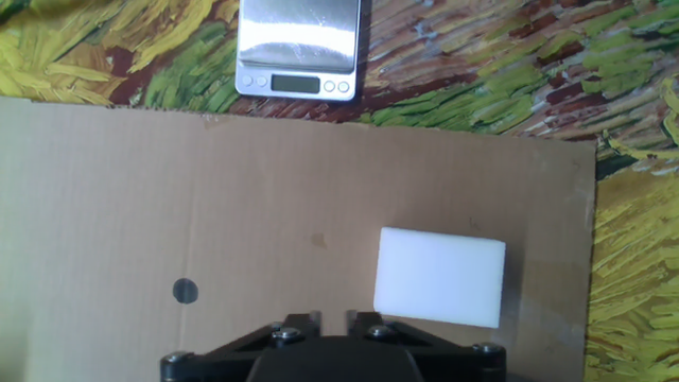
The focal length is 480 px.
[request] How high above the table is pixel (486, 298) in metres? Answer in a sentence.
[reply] It's 0.038 metres up.
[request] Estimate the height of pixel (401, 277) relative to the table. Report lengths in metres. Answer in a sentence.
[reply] Its height is 0.034 metres.
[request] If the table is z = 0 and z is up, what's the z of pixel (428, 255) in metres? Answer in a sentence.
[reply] Its height is 0.035 metres.
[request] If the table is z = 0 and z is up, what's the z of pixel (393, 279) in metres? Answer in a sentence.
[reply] It's 0.033 metres up.
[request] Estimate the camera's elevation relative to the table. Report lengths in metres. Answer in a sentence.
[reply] It's 0.424 metres up.
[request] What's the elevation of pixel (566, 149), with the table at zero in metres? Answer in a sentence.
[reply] It's 0.000 metres up.
